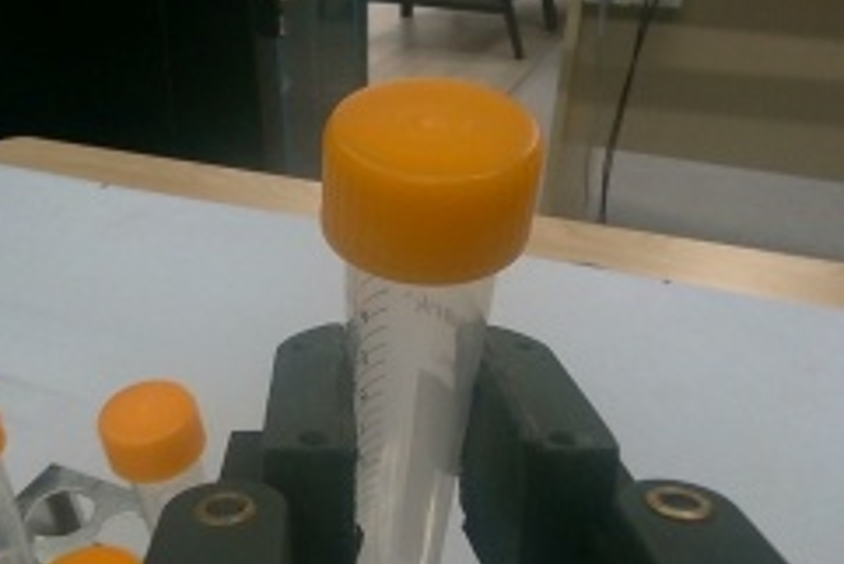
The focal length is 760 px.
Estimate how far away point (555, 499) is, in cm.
7.5
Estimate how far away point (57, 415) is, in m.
0.360
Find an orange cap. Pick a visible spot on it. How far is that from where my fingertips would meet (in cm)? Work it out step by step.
Where the fingertips would meet: at (413, 443), depth ≈ 11.2 cm
Orange cap: at (432, 152), depth ≈ 6.3 cm
Ahead = object depth − fingertip depth = 6.3 − 11.2 = -4.9 cm
Right of the fingertips ≈ -0.2 cm
Down from the fingertips ≈ -2.7 cm
Distance = √(ahead² + right² + down²) = √((-4.9)² + (-0.2)² + (-2.7)²) = 5.6 cm
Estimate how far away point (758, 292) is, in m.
0.470
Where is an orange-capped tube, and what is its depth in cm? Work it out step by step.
Pixel: (148, 425)
Edge pixels: (114, 472), (200, 418)
Span in pixels = √((200 − 114)² + (472 − 418)²) = 102 px
Real span ≈ 2.1 cm
Depth = focal length × real span / span in pixels = 760 × 2.1 / 102 = 15.6 cm
